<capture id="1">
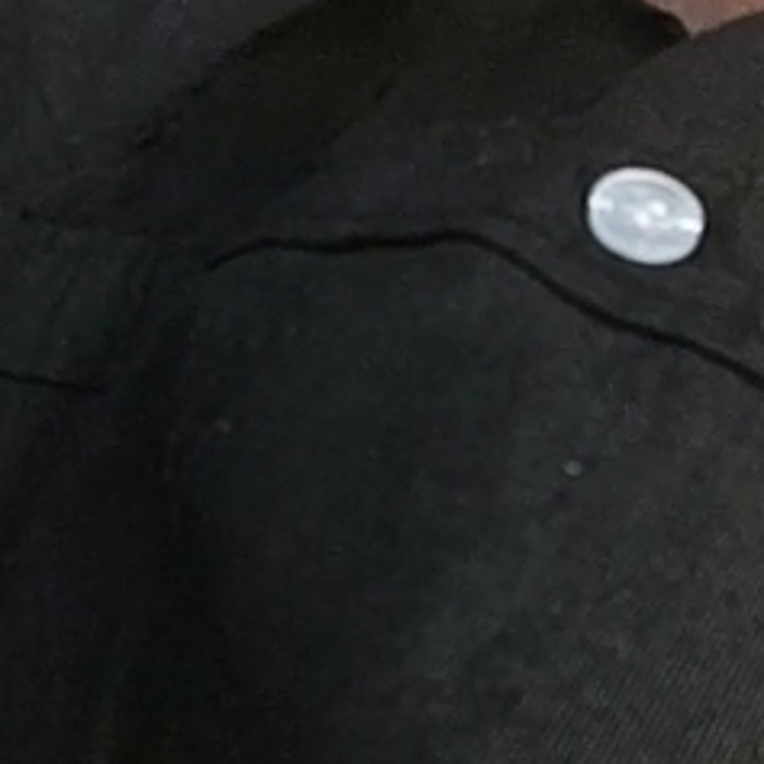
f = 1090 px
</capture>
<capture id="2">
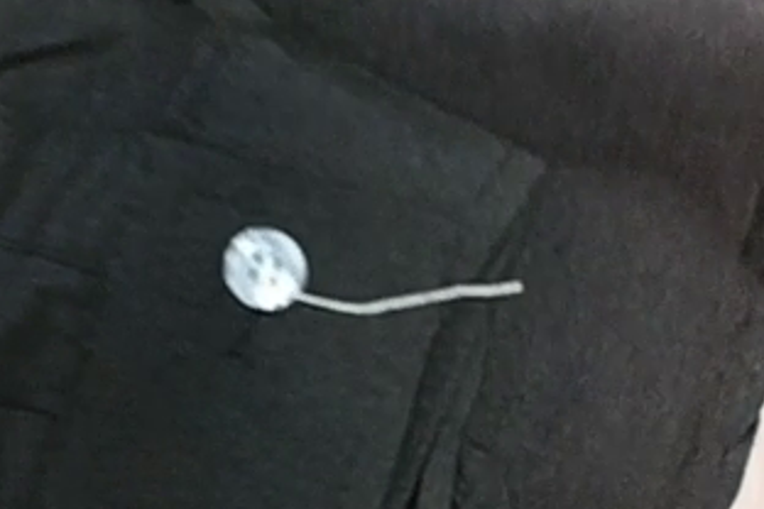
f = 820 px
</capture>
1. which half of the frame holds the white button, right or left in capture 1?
right
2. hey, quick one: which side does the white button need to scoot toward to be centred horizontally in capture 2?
right
